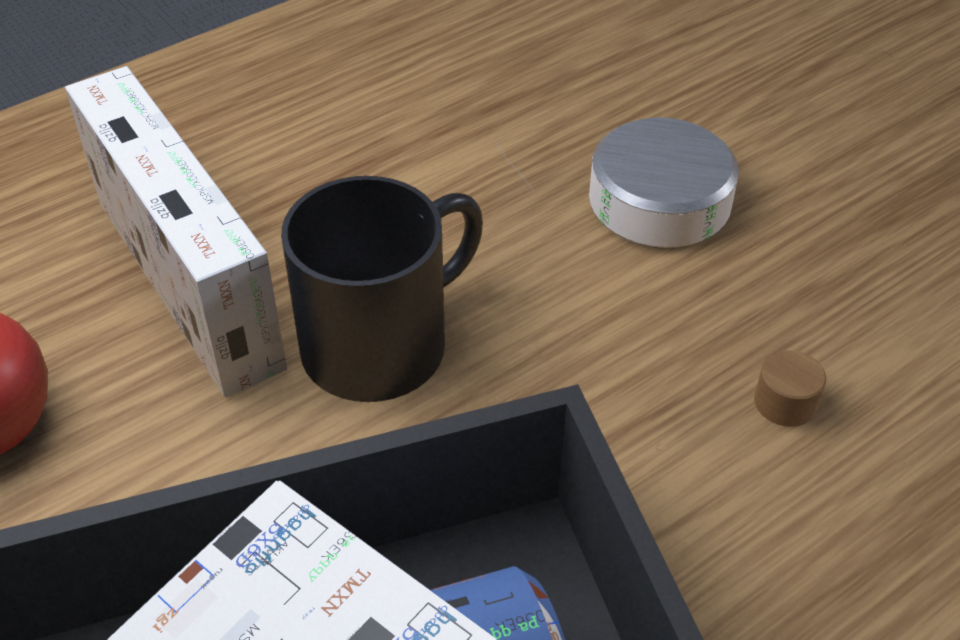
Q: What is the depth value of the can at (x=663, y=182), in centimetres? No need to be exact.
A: 69
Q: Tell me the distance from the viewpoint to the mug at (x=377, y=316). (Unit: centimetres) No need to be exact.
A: 58
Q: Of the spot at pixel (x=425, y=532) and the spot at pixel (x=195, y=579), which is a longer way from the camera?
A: spot at pixel (x=425, y=532)
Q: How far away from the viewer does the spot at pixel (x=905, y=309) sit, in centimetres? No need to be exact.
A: 67
